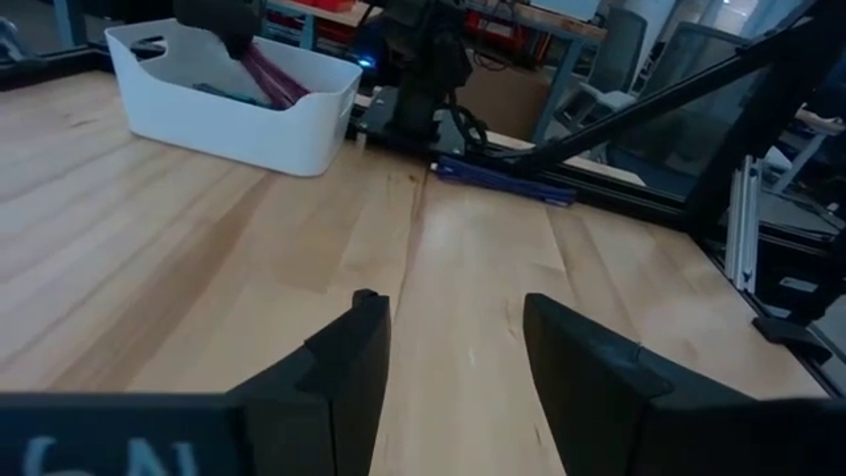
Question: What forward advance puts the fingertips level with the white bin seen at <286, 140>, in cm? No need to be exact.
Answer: Approx. 27 cm.

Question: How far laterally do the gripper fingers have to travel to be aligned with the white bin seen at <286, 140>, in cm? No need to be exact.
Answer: That's 13 cm left.

